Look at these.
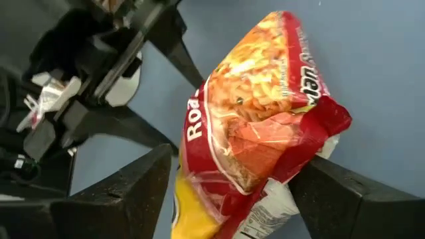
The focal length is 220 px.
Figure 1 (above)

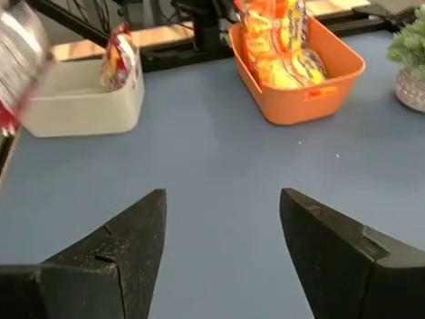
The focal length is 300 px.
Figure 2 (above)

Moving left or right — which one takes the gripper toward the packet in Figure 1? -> right
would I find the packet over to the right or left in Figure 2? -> left
